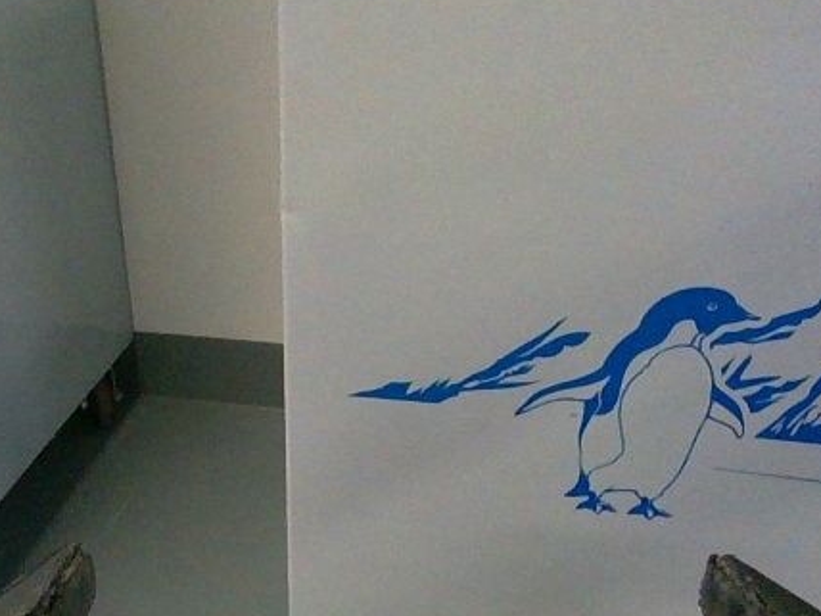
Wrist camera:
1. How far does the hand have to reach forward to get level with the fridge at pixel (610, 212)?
Still 24.9 centimeters.
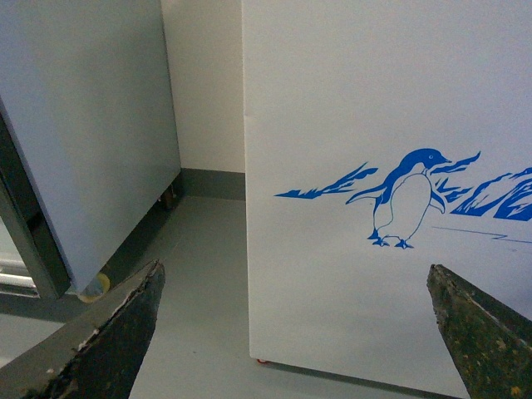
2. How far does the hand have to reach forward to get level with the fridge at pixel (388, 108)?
Still 24.9 centimeters.
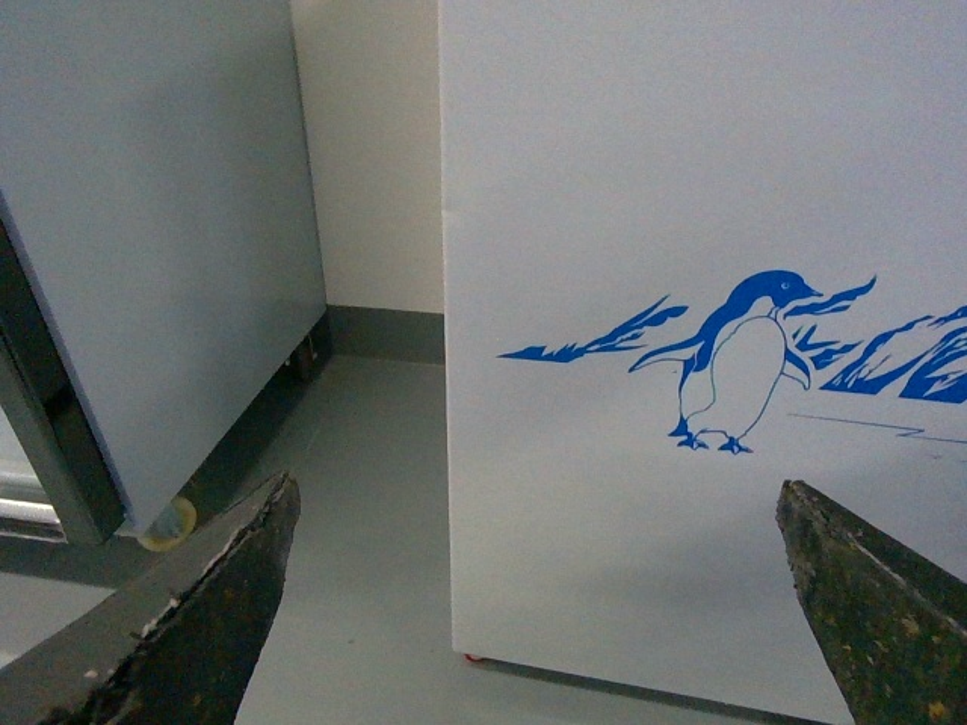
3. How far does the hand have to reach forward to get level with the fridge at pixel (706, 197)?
Still 24.7 centimeters.
